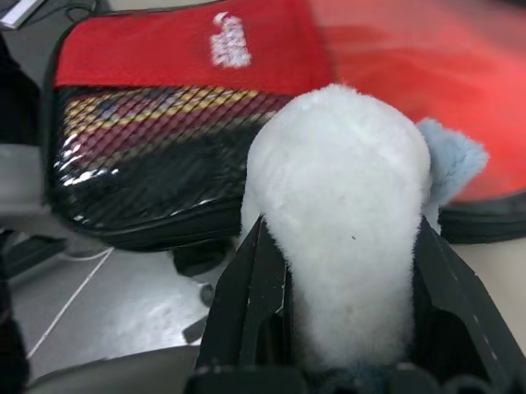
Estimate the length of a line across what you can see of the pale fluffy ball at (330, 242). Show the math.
Real size ≈ 5.1 cm
Edge pixels: (295, 327), (389, 105)
Size in pixels = sqrt((389 - 295)^2 + (327 - 105)^2) = 241 px
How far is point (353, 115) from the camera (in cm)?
7.6
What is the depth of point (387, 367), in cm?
6.5
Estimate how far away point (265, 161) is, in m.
0.08
